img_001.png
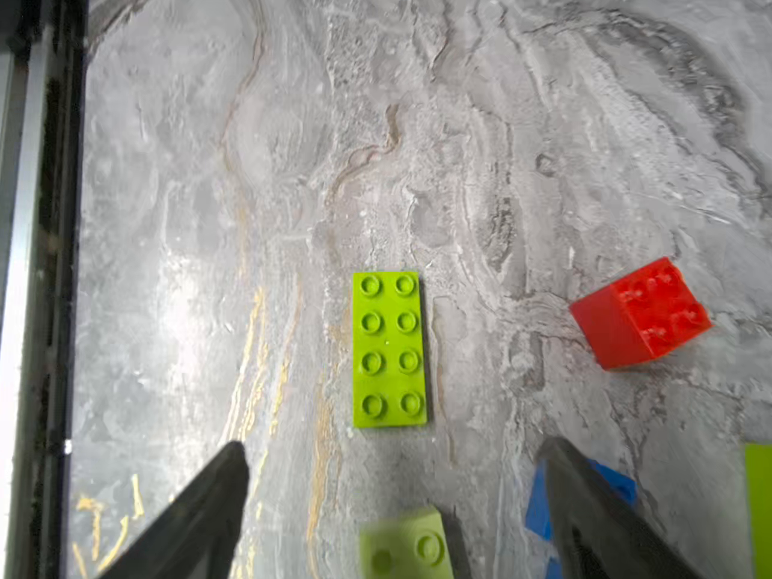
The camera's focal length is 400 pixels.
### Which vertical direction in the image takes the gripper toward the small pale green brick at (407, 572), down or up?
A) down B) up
A) down

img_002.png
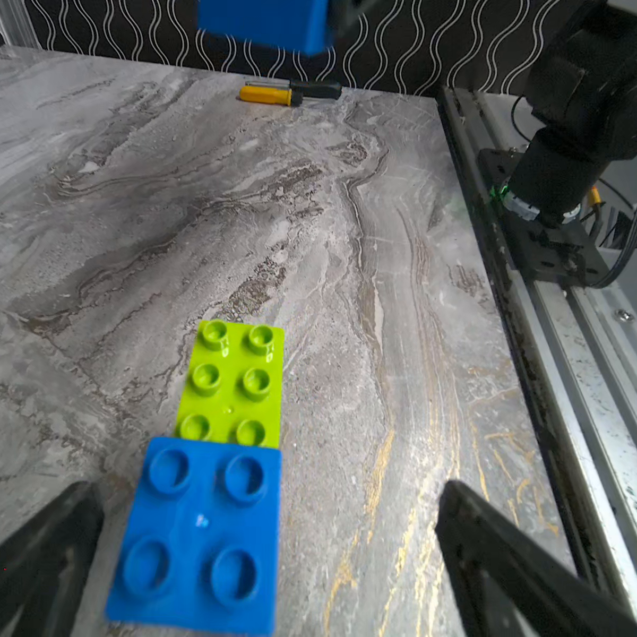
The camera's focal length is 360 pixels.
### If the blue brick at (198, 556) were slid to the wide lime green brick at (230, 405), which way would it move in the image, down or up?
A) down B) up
B) up

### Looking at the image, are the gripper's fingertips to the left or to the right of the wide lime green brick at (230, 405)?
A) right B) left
A) right

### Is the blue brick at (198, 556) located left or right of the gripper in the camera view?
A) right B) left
B) left

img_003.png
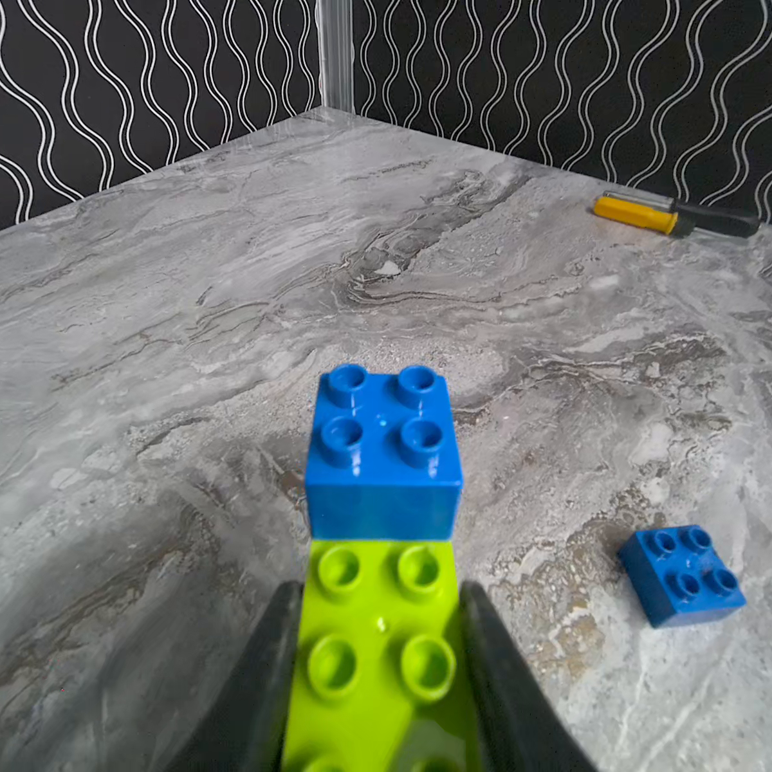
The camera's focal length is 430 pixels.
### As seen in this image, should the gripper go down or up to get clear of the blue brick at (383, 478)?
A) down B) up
A) down

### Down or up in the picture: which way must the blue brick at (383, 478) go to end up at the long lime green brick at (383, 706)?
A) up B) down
B) down

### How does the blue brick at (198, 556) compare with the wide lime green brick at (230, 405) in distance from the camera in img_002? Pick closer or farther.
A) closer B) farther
A) closer

